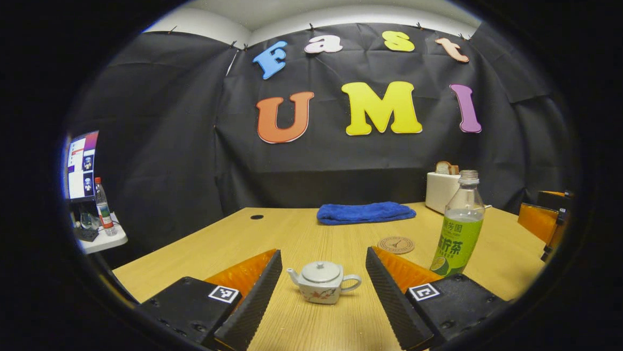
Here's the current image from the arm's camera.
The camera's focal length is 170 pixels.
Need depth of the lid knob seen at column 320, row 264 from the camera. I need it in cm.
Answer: Around 18.8 centimeters.
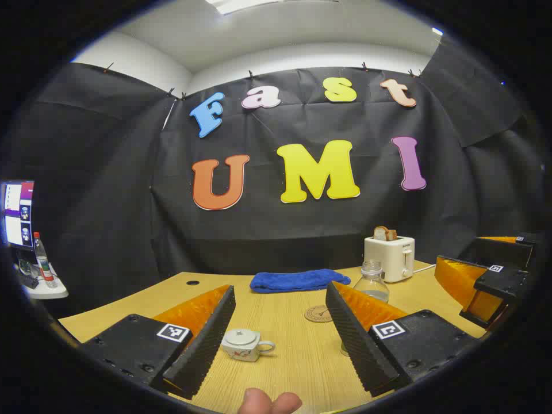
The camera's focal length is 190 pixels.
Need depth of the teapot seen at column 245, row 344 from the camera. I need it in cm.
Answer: Around 19.3 centimeters.
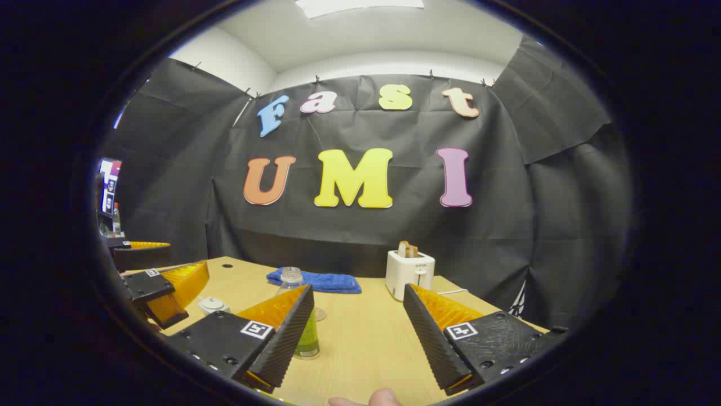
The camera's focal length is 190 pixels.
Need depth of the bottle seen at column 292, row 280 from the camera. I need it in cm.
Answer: Around 22.2 centimeters.
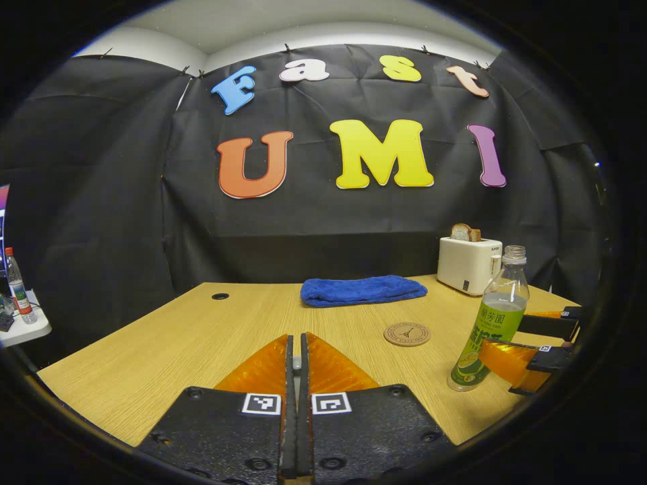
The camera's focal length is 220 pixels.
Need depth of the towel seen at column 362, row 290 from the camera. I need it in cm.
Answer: Around 54.2 centimeters.
